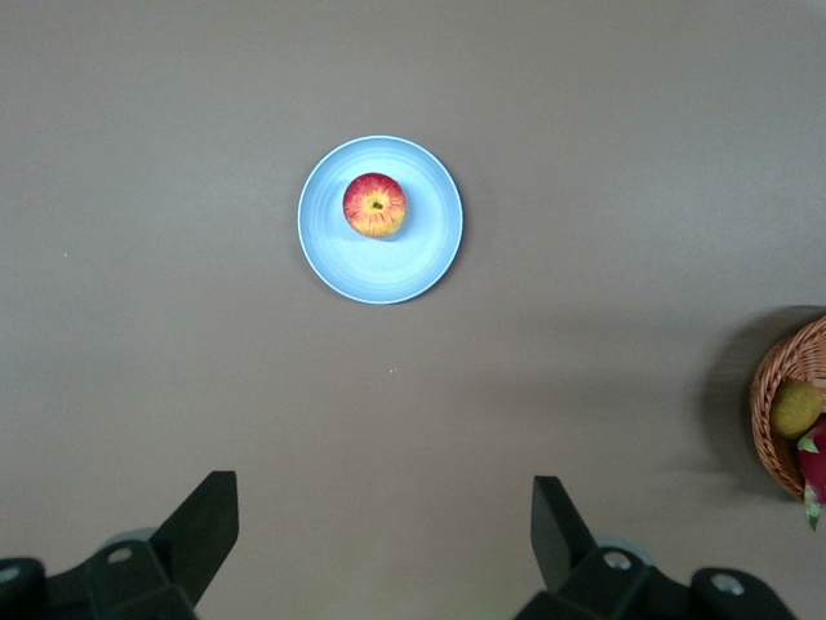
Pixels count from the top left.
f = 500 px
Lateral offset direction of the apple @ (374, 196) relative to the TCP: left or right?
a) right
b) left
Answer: b
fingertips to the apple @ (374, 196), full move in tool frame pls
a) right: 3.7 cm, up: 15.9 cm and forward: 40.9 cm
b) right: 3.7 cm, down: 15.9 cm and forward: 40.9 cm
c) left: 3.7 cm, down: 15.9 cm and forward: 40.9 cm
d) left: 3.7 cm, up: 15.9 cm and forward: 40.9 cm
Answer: d
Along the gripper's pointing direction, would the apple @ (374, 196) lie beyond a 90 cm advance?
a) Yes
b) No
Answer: b
